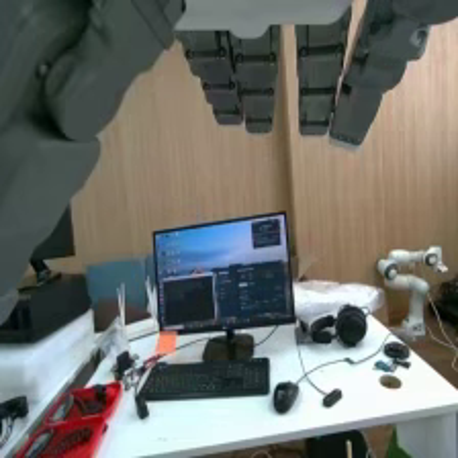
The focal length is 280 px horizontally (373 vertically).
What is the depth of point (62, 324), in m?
1.169
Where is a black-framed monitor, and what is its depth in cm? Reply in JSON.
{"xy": [223, 277], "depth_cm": 112.2}
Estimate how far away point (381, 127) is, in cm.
266.0
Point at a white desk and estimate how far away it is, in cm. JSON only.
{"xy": [336, 403], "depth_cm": 81.1}
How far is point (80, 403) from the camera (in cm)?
93.5
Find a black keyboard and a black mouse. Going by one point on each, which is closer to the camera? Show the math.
Black keyboard: pixel (205, 379), depth: about 97.3 cm
Black mouse: pixel (285, 397), depth: about 81.9 cm
Comparison: 81.9 < 97.3
Closer to the camera: black mouse
